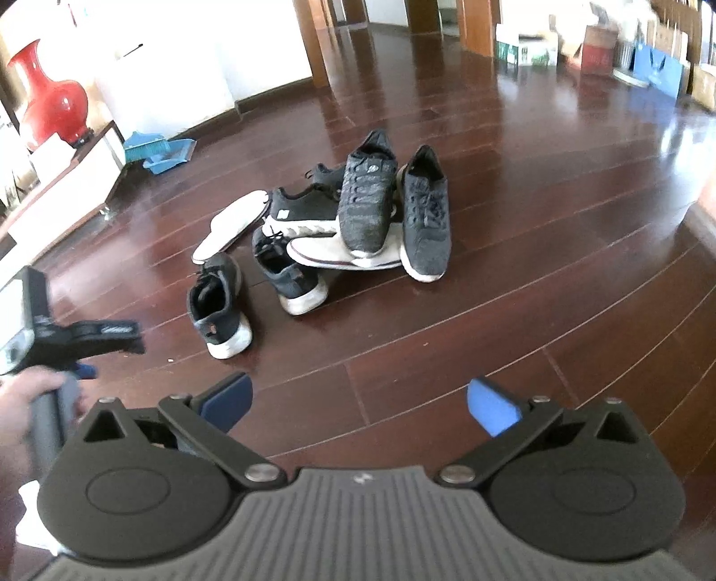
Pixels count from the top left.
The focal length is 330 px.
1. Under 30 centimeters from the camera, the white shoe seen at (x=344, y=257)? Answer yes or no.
No.
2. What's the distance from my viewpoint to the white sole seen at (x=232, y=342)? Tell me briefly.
Estimated at 55.6 centimeters.
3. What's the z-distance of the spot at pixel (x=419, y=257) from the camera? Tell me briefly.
Somewhere near 57.7 centimeters.
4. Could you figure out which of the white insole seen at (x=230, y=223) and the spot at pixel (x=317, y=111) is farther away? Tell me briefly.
Looks like the spot at pixel (x=317, y=111).
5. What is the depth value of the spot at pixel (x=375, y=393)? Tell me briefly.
Roughly 49.5 centimeters.
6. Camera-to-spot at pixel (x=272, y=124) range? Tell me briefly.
Roughly 125.5 centimeters.
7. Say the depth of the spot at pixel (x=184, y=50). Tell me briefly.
Roughly 107.3 centimeters from the viewpoint.
